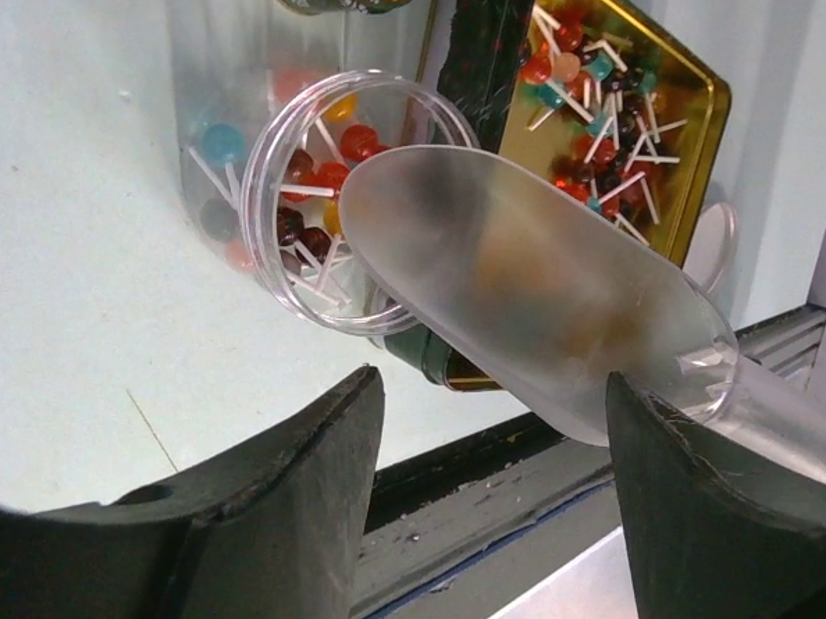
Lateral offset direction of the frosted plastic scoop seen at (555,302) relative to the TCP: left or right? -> Right
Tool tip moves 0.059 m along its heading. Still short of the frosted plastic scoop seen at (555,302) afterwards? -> No
